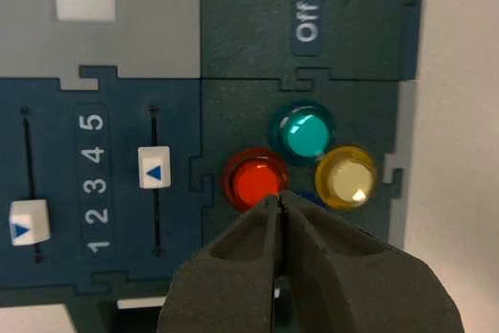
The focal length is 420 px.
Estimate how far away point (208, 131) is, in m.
0.198
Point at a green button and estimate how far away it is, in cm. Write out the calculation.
Pixel: (307, 133)
Edge pixels: (282, 135), (329, 135)
Size in the image = 329 - 282 = 47 px
Actual size ~ 2.3 cm
Distance from the camera = focal length * actual size / size in the image = 420 * 2.3 / 47 = 20.6 cm
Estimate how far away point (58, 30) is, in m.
0.180
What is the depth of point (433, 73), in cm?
30.5
